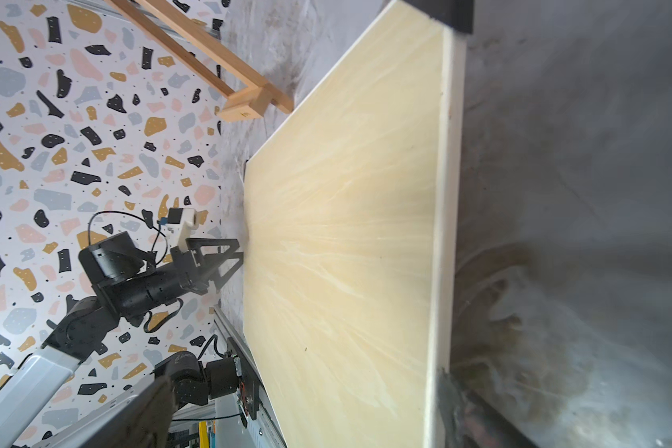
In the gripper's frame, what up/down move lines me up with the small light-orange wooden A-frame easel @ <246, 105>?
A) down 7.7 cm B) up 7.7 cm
B
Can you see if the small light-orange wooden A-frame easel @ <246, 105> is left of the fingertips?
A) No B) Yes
B
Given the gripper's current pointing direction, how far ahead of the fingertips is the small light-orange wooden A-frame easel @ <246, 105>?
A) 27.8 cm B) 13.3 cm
A
